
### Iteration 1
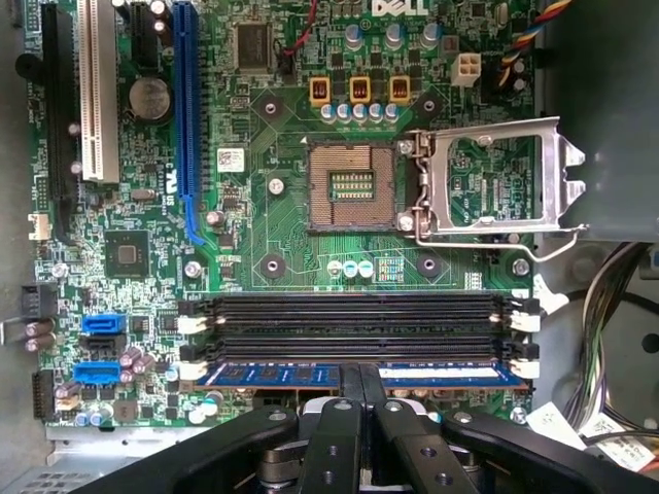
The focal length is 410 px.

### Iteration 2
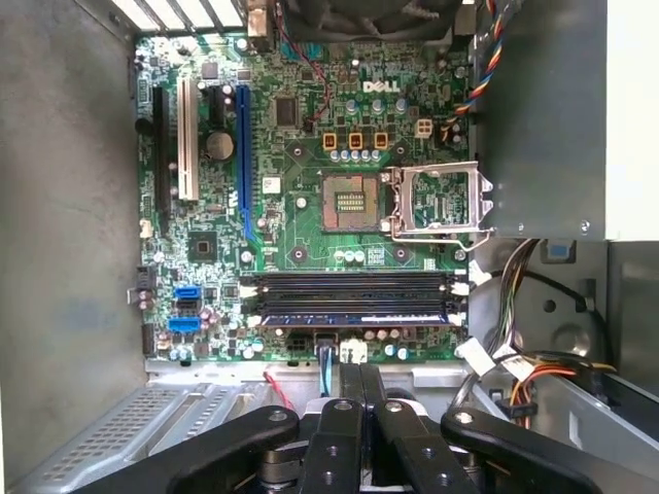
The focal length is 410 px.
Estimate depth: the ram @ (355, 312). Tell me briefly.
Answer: 29.9 cm or so.
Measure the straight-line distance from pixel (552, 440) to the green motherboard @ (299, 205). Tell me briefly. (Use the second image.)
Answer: 23.2 cm
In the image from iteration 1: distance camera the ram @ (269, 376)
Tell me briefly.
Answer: 17.5 cm or so.
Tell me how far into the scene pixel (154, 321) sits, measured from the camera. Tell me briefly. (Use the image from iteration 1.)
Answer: Looks like 20.1 cm.
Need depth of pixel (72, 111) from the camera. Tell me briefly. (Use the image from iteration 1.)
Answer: Roughly 19.2 cm.
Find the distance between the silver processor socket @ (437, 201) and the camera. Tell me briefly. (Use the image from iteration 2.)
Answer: Around 29.8 cm.
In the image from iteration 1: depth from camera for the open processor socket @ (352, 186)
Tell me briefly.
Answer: Close to 19.4 cm.
